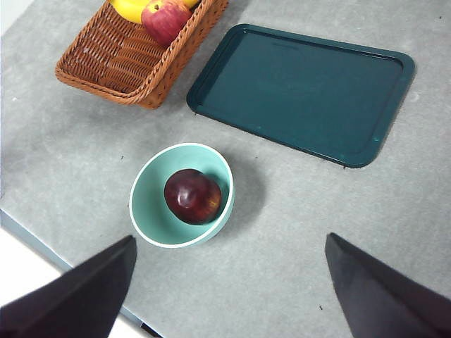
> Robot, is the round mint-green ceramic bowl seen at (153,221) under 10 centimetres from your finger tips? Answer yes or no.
no
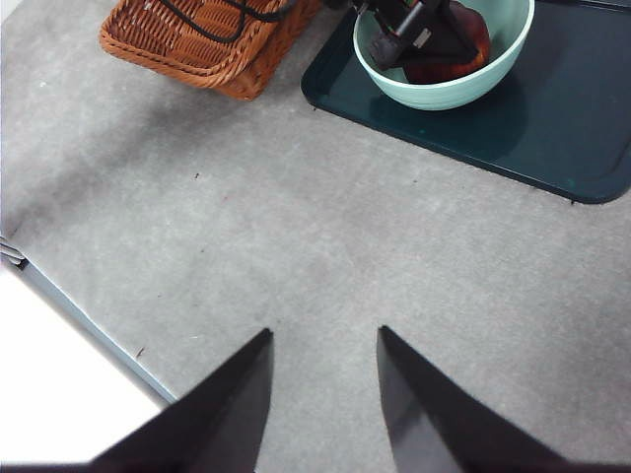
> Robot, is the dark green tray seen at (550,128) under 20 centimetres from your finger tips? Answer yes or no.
no
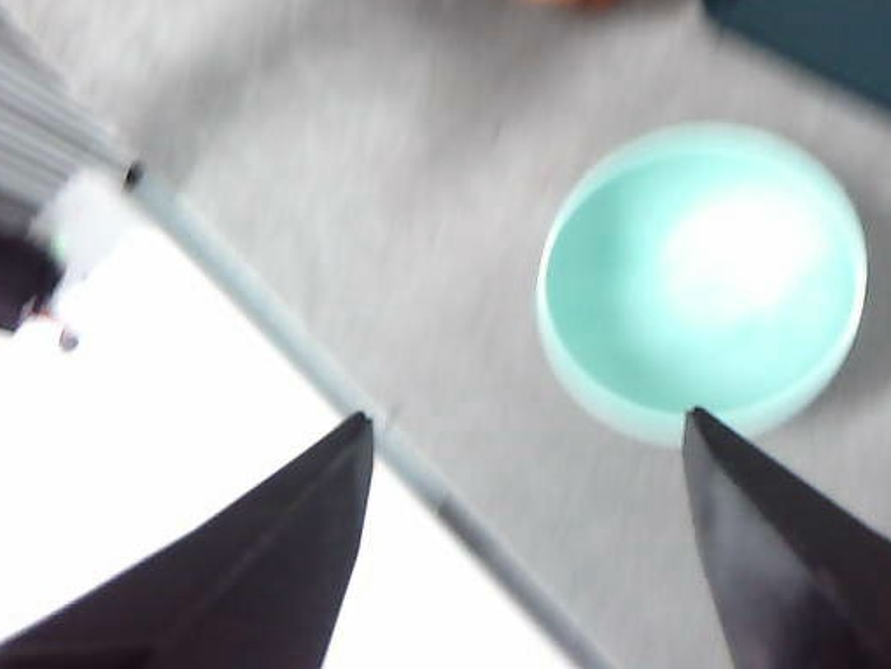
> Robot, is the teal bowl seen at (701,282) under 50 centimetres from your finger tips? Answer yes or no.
yes
